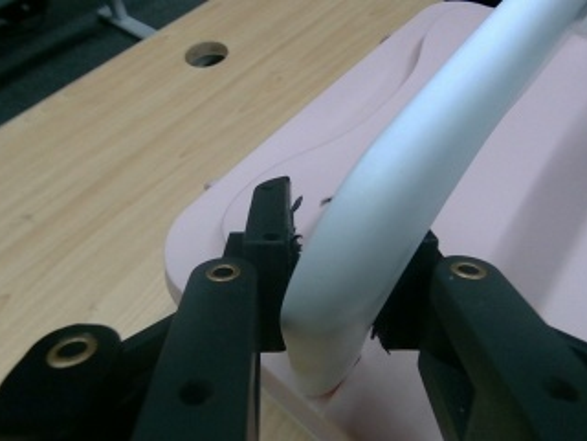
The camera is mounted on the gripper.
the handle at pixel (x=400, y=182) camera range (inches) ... 2.8
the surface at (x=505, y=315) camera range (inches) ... 2.5
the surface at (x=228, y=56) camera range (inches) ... 17.5
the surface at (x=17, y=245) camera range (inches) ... 12.5
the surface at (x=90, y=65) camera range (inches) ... 60.3
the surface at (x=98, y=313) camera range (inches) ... 11.1
